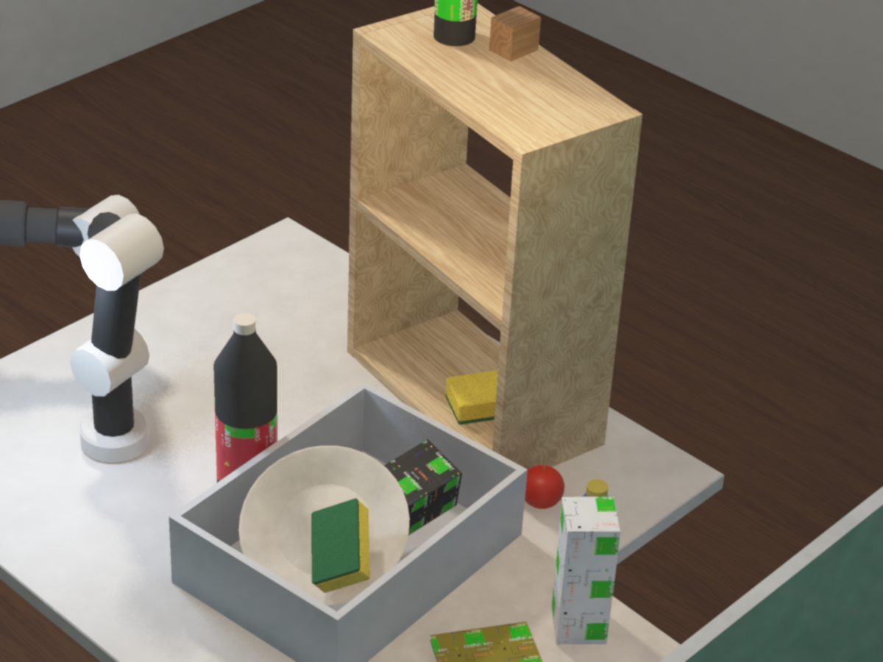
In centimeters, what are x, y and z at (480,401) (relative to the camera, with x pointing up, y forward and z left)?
(-10.7, 309.8, -5.9)

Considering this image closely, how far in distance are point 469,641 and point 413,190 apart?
2.412 feet

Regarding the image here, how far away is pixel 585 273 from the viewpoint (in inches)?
113.42

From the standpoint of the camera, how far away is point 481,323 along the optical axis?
4.571 meters

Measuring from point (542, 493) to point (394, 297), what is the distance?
0.469 meters

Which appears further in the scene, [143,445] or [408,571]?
[143,445]

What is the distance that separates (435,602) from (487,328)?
70.46 inches

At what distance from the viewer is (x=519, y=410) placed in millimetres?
2950

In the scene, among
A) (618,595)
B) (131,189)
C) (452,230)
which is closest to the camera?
(452,230)

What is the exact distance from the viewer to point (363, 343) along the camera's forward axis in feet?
10.712

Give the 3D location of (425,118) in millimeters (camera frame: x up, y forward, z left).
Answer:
(318, 3092, 24)

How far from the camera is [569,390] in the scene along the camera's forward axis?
9.830 ft

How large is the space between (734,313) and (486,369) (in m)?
1.538

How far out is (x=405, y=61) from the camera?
9.425 ft

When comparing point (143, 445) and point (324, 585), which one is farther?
point (143, 445)

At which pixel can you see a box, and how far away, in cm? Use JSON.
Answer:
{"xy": [585, 570], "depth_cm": 268.5}

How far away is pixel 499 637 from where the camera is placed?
2.754 metres

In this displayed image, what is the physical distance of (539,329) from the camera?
2.884m

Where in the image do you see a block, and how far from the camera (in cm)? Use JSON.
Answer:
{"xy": [514, 33], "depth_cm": 286.2}
